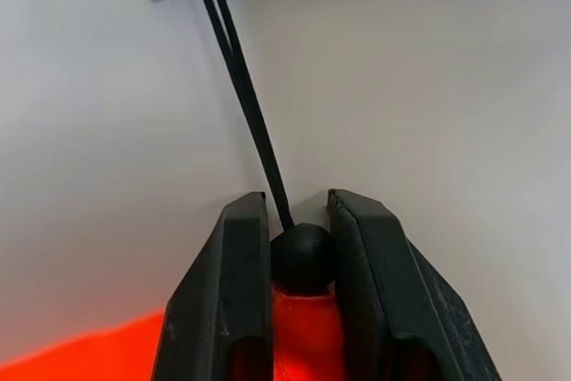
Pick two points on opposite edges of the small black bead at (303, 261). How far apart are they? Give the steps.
True span ≈ 1.4 cm
Edges: (303, 224), (303, 294)
Span in pixels = 294 - 224 = 70 px
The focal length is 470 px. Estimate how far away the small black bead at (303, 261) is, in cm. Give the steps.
Depth = focal length · true span / span in pixels = 470 · 1.4 / 70 = 9.4 cm
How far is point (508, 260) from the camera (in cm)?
10.1
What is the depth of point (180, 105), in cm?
11.3
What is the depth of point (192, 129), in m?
0.112
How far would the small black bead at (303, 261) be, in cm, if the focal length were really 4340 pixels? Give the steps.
Depth = focal length · true span / span in pixels = 4340 · 1.4 / 70 = 86.8 cm
